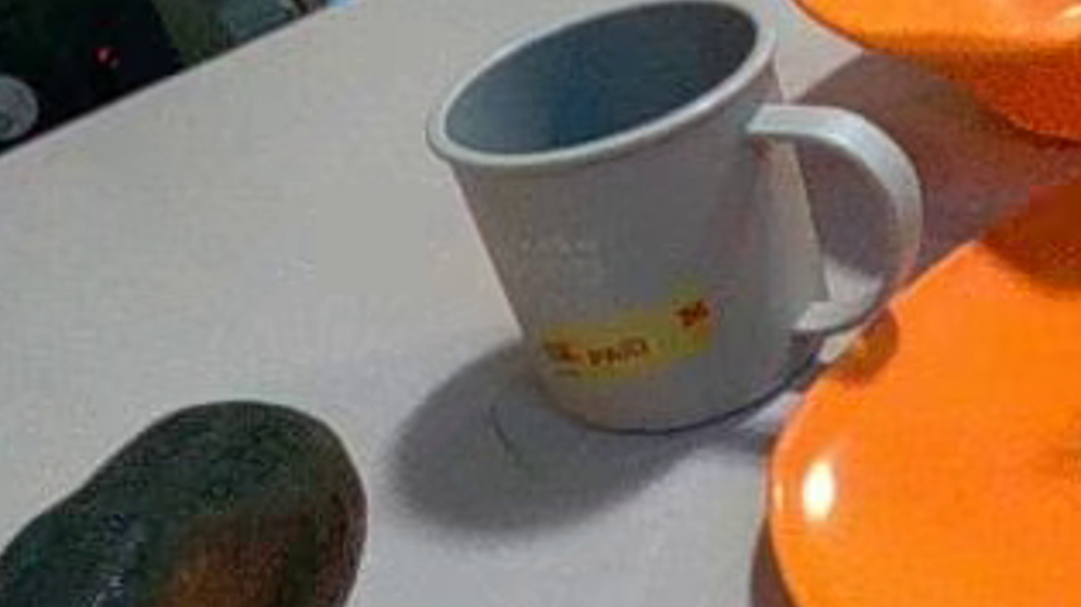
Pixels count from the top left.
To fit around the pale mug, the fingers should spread 8.7 centimetres.
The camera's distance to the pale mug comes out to 27.8 centimetres.
